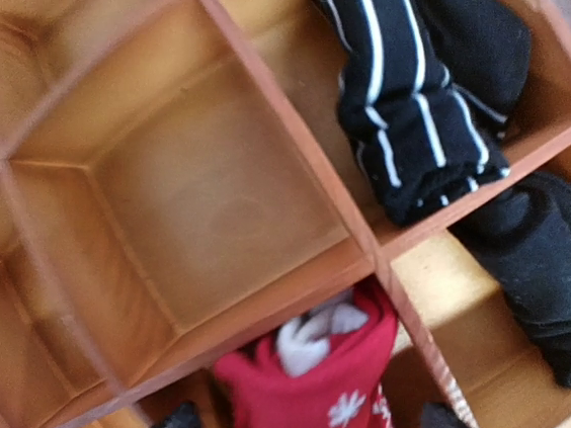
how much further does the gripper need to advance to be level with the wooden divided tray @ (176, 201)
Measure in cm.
Approx. 5.5 cm.
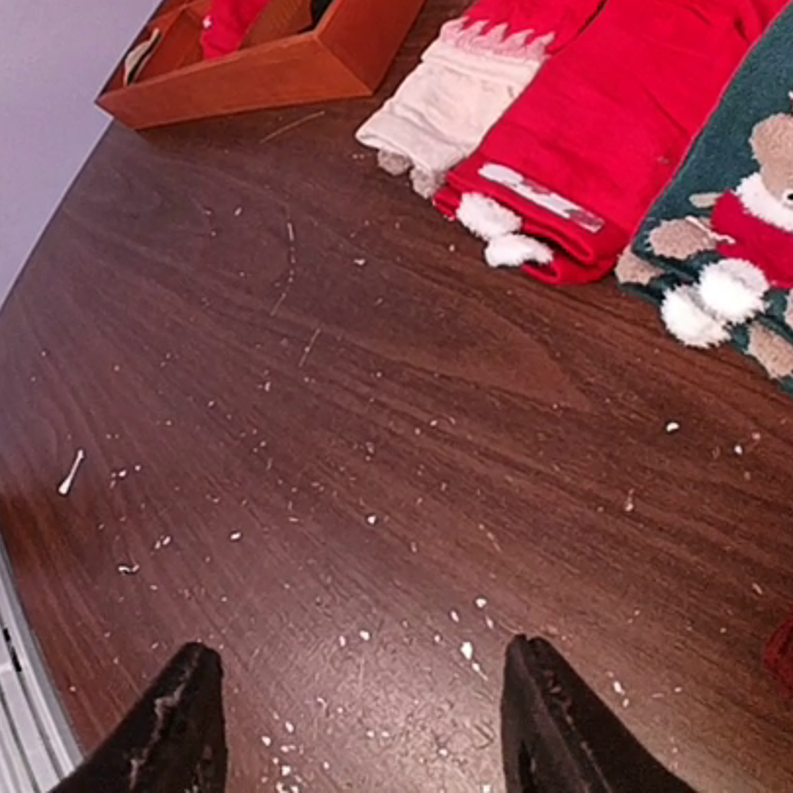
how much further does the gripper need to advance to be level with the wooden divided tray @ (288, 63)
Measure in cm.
Approx. 33.0 cm.
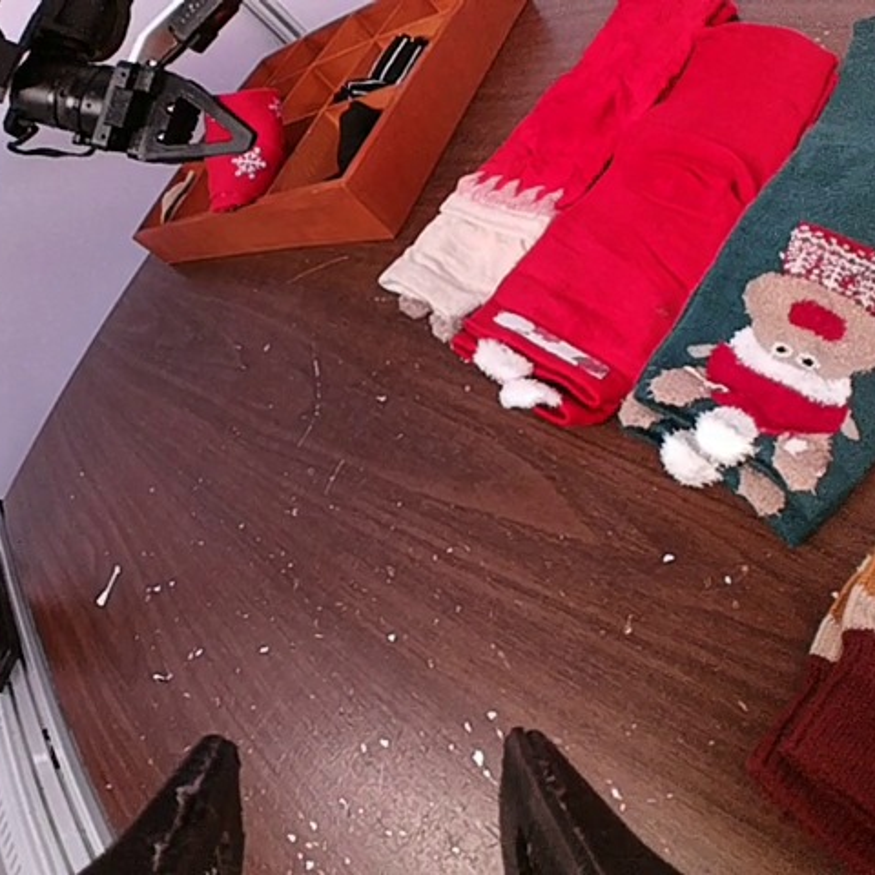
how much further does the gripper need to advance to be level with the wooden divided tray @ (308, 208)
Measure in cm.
Approx. 33.2 cm.
